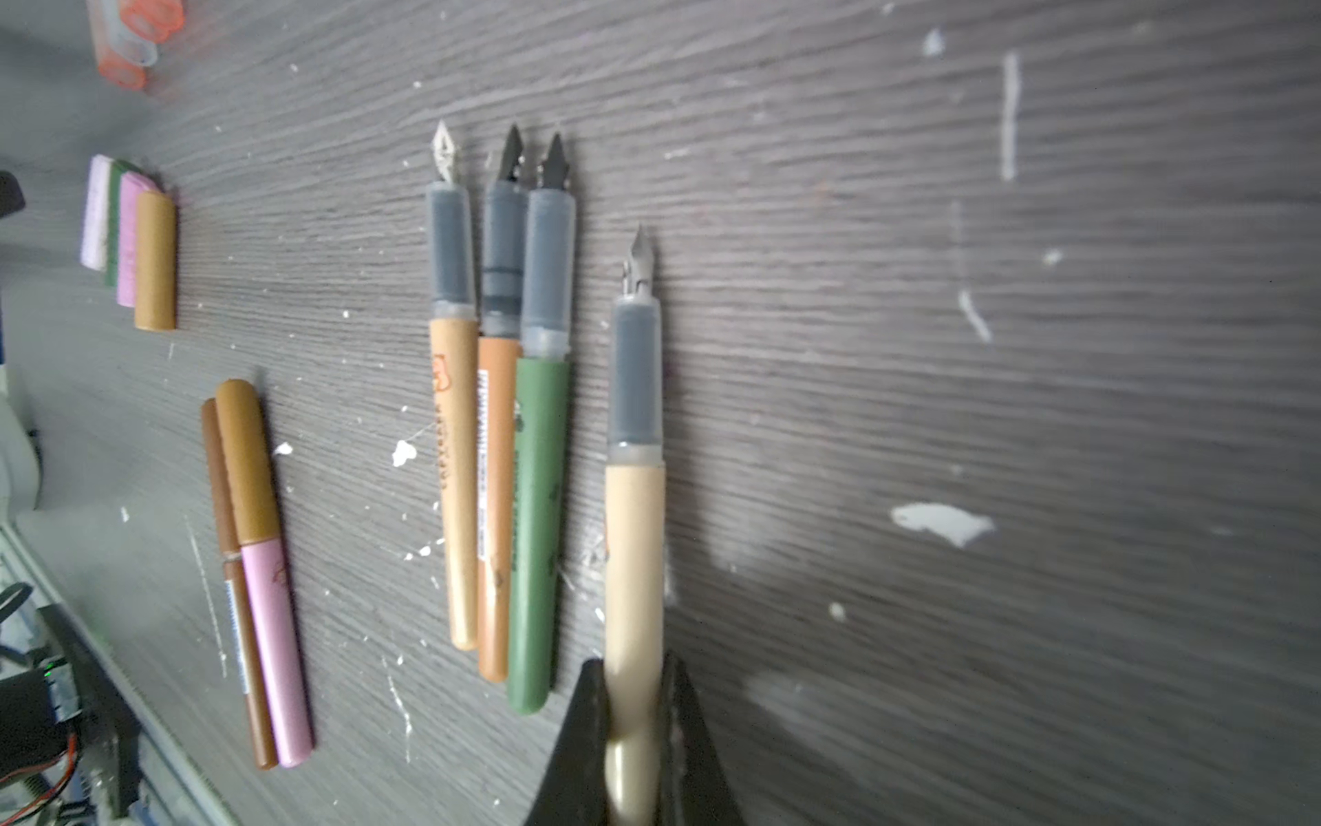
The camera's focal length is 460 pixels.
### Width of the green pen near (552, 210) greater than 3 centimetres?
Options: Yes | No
No

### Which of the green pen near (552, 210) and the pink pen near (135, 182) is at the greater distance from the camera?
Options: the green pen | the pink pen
the pink pen

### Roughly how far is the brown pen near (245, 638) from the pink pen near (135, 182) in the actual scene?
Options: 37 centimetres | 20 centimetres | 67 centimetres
20 centimetres

